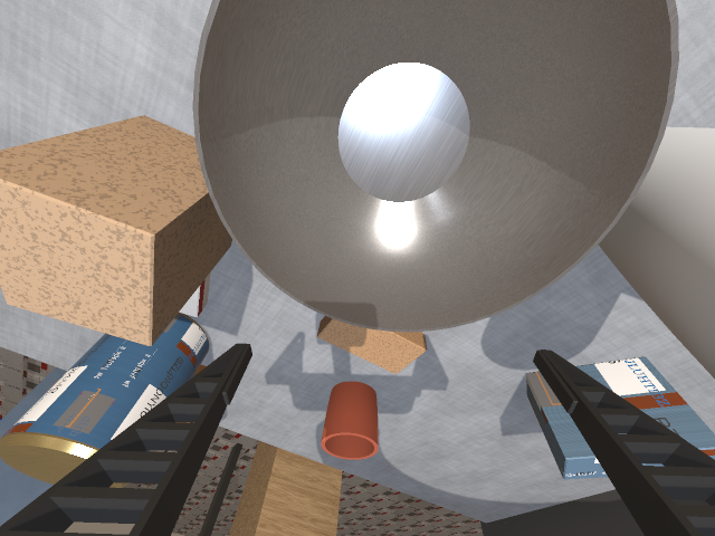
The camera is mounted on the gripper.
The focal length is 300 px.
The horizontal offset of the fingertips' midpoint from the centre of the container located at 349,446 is 20.8 cm.
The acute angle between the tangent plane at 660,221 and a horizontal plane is 84 deg.
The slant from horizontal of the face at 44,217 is 0 deg.
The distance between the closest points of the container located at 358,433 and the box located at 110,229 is 17.0 cm.
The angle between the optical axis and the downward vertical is 36 deg.
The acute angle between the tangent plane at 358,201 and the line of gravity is 56 deg.
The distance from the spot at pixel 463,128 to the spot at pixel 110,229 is 15.8 cm.
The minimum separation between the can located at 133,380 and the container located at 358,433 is 12.2 cm.
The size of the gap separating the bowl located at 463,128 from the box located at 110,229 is 1.2 cm.
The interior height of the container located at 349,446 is 4.5 cm.
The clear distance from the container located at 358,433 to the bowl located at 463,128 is 14.8 cm.
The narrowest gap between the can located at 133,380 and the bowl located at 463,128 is 14.1 cm.
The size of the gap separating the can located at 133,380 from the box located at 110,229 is 8.2 cm.
